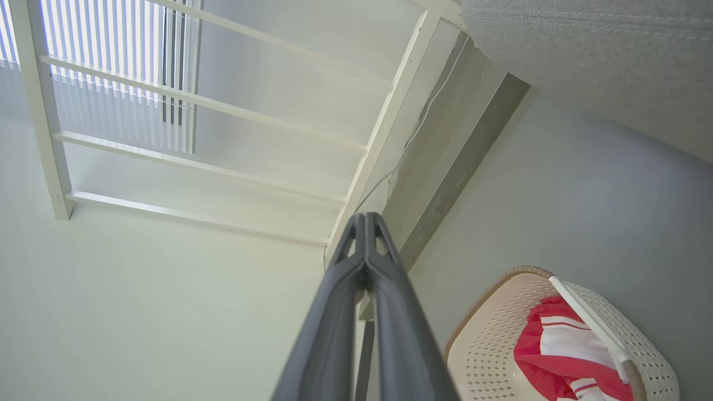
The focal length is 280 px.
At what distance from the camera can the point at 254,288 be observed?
3.079 feet

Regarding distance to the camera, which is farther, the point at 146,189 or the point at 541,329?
the point at 146,189

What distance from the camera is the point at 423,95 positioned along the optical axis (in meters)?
0.800

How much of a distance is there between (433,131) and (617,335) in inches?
22.07

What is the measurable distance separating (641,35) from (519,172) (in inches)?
16.80

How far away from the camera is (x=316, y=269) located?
102.2cm

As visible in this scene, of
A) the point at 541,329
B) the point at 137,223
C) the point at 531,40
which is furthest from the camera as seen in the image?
the point at 137,223

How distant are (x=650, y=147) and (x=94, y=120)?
4.052 feet

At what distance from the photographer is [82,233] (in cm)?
78.1

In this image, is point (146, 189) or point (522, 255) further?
point (146, 189)

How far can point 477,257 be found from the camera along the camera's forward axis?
0.596 m

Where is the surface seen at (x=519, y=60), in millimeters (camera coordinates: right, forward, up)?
(186, 307, 159)

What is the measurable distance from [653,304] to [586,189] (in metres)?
0.175

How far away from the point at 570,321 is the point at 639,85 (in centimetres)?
29.7

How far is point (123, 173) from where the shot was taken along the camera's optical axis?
2.750 ft

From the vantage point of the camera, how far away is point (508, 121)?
1.912 feet

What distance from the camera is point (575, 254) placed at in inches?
16.24

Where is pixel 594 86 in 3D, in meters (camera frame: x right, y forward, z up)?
(0.200, 0.222, 0.096)

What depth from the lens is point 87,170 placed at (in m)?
0.806

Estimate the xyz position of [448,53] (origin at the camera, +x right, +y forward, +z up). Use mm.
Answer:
(243, 719, 389)

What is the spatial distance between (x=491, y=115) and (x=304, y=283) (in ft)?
2.636

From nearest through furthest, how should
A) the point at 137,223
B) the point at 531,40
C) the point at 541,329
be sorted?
the point at 531,40
the point at 541,329
the point at 137,223

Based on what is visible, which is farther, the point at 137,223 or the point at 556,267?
the point at 137,223
